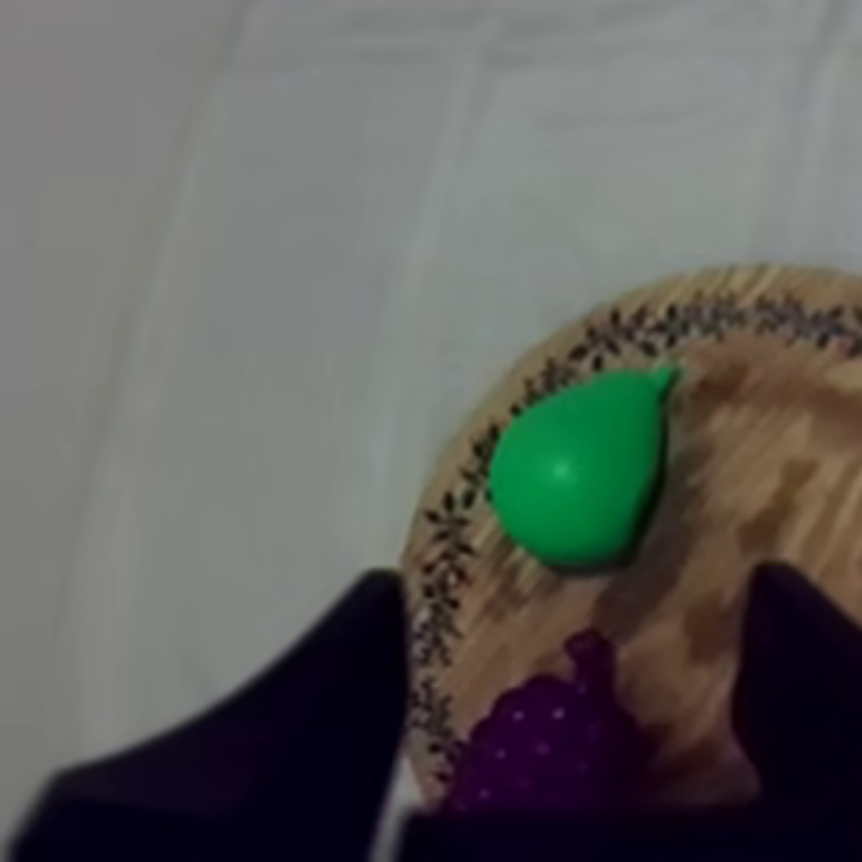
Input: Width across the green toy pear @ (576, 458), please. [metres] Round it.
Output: 0.07
